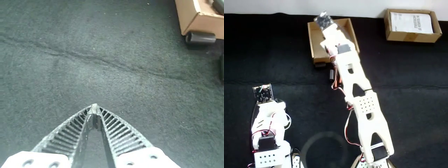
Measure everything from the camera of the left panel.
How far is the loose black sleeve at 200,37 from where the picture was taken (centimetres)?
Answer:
20.9 centimetres.
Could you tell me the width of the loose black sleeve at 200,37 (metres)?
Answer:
0.017 metres.
